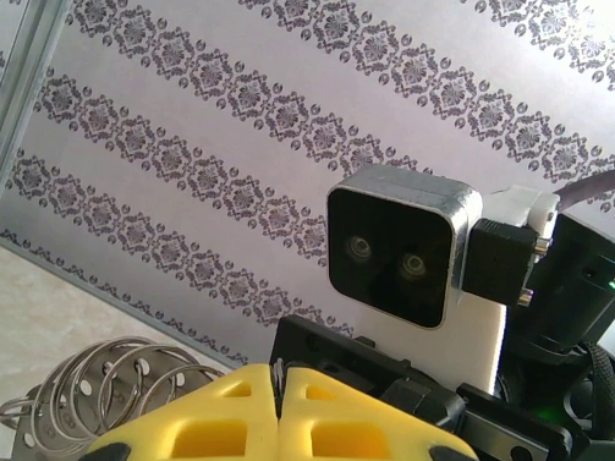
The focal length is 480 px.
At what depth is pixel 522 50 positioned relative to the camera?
0.629m

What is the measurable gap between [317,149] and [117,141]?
0.952 ft

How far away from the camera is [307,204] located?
0.701 metres

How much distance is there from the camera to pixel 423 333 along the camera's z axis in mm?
167

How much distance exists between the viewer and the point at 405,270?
0.151m

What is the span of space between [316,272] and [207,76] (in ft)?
1.063

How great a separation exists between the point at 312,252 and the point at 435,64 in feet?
1.021

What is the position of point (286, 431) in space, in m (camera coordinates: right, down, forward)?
(-0.003, 0.028, 0.068)

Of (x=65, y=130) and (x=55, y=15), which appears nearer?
(x=55, y=15)

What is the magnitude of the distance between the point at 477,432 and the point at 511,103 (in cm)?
58.8

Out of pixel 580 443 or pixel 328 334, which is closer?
pixel 328 334

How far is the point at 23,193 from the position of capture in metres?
0.710

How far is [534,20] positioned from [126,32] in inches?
21.12

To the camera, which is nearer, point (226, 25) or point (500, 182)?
point (226, 25)

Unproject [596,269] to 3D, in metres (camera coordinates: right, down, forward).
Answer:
(0.117, 0.016, 0.203)

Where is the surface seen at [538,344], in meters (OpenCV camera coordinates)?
(0.099, 0.048, 0.213)

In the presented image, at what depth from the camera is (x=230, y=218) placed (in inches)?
28.03

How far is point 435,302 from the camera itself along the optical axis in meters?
0.151

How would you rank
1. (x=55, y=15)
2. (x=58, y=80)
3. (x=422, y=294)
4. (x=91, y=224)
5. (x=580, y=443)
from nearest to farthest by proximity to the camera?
(x=422, y=294), (x=580, y=443), (x=55, y=15), (x=58, y=80), (x=91, y=224)

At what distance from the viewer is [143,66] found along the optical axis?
2.127ft

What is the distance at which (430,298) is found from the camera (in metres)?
0.151

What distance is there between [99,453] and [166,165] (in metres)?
0.666

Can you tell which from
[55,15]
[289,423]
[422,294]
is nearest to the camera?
[289,423]
